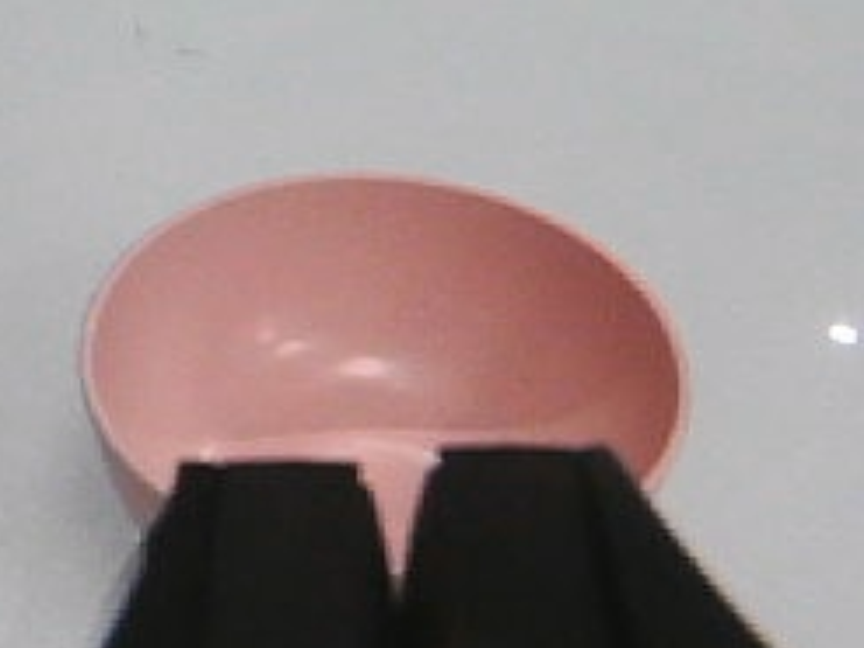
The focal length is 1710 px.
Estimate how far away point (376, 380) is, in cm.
44.5
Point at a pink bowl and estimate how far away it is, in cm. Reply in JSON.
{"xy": [362, 320], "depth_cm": 45.2}
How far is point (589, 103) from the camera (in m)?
0.595
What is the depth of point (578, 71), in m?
0.613
